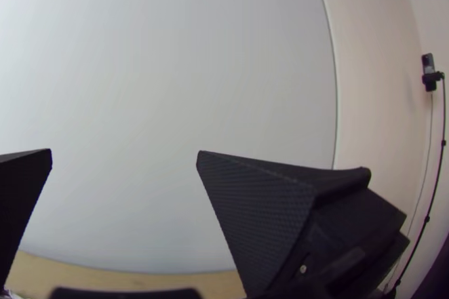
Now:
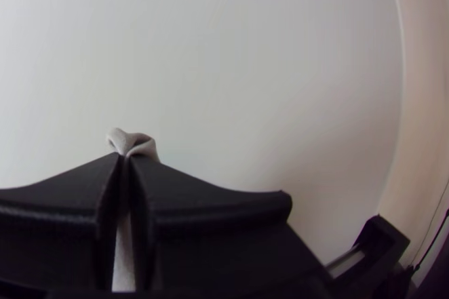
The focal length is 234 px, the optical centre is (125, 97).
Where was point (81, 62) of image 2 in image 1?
[61, 43]
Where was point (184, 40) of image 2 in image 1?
[124, 33]
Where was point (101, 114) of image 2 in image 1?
[68, 76]
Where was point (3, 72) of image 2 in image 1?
[12, 46]
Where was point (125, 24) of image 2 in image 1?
[91, 23]
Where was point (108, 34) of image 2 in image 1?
[80, 28]
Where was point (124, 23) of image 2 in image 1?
[90, 22]
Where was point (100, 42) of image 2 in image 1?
[75, 32]
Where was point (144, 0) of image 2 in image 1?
[104, 9]
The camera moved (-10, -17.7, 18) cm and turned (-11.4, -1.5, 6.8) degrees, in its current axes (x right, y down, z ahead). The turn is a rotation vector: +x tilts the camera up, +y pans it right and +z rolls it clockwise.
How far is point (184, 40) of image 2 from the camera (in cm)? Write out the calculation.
In image 1: (124, 33)
Lens distortion: small
Corrected for the turn = (124, 33) rotated by (11.4, 1.5, -6.8) degrees = (119, -20)
Shift in x = 119 - 184 = -65 px
Pixels from centre = 119 - 125 = -6 px
Depth = (focal length * move right - pixels from centre * move ahead) / shift = (234 * (-10) - (-6) * 18) / (-65) = (-2340 - (-108)) / (-65) = -2232 / (-65) = 34.3 cm
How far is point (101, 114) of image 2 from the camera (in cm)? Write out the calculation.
In image 1: (68, 76)
Lens distortion: small
Corrected for the turn = (68, 76) rotated by (11.4, 1.5, -6.8) degrees = (68, 35)
Shift in y = 35 - 114 = -79 px
Pixels from centre = 35 - 97 = -62 px
Depth = (focal length * move down - pixels from centre * move ahead) / shift = (234 * (-17.7) - (-62) * 18) / (-79) = (-4141.8 - (-1116)) / (-79) = -3025.8 / (-79) = 38.3 cm
